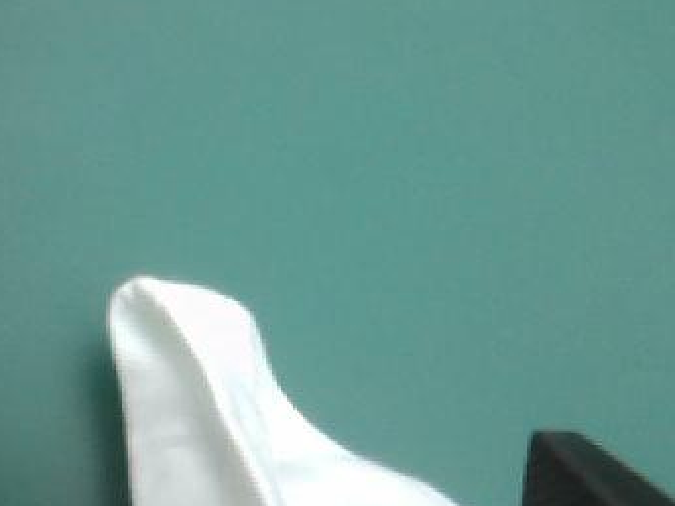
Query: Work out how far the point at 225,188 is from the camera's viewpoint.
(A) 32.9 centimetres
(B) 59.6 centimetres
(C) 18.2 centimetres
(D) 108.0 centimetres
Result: (C) 18.2 centimetres
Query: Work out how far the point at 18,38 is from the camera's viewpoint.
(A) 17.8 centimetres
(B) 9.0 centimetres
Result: (A) 17.8 centimetres
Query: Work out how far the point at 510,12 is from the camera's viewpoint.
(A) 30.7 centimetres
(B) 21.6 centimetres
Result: (B) 21.6 centimetres
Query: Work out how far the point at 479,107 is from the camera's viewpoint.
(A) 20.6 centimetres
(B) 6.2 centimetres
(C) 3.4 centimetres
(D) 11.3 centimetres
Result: (A) 20.6 centimetres
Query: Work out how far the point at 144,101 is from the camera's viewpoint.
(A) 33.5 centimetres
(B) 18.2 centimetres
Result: (B) 18.2 centimetres
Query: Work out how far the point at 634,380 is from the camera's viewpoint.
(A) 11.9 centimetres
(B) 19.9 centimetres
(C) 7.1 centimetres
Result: (B) 19.9 centimetres
